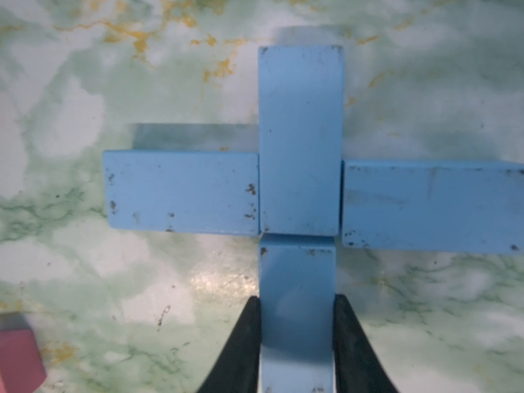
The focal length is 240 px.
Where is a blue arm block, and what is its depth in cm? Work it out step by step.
Location: (183, 191)
Edges: (104, 190), (258, 194)
Apparent size = sqrt((258 - 104)^2 + (194 - 190)^2) = 154 px
True size ≈ 6.0 cm
Depth = focal length * true size / apparent size = 240 * 6.0 / 154 = 9.4 cm
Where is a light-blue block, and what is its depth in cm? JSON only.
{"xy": [297, 271], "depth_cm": 8.6}
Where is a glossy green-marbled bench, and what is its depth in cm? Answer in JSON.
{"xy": [42, 245], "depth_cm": 11.7}
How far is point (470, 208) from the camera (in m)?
0.08
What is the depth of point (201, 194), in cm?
9.0
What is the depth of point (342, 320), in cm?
7.7
